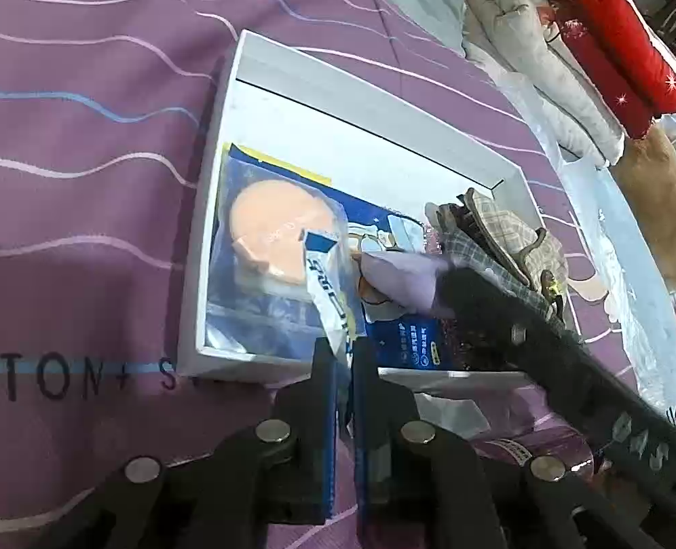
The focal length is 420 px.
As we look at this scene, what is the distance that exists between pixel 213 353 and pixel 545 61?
2.684ft

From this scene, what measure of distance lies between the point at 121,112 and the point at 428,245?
0.186m

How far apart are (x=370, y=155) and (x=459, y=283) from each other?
6.29 inches

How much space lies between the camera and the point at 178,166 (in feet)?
0.586

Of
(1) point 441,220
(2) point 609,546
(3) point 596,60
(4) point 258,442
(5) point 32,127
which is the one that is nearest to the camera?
(2) point 609,546

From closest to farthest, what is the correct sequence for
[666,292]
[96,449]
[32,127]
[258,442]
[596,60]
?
[258,442] → [96,449] → [32,127] → [596,60] → [666,292]

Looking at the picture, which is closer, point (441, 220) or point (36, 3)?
point (36, 3)

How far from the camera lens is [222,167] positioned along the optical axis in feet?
0.577

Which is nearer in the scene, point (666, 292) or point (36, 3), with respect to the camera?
point (36, 3)

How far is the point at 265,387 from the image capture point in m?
0.168

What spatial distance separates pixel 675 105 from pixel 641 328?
0.582 m

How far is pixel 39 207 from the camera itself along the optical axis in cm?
12.4

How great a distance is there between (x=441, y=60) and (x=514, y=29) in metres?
0.400

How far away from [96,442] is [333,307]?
0.356ft

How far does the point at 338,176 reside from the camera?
10.28 inches

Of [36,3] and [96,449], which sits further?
[36,3]

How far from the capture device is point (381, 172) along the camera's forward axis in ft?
0.947

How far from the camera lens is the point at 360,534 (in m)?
0.159

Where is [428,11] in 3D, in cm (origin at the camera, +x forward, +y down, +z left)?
(61.2, -45.5, -15.9)

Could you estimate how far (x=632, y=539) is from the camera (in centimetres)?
4.6

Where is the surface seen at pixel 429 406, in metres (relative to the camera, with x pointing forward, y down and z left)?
(0.207, 0.069, -0.047)

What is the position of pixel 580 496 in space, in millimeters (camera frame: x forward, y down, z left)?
(57, 40, -42)

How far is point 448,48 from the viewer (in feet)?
1.358
